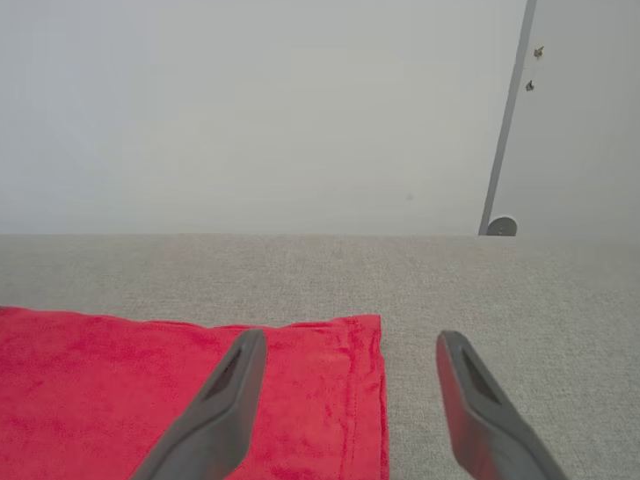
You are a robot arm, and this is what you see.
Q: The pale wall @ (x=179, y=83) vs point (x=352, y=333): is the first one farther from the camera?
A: yes
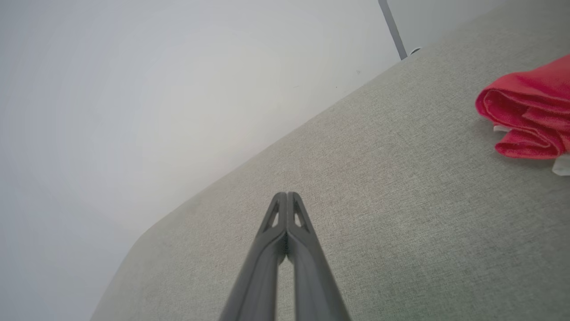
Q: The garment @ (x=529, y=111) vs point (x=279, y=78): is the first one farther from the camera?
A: no
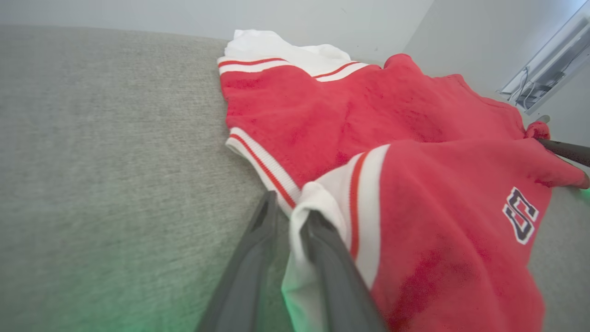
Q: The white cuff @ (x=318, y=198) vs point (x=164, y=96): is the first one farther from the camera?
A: no
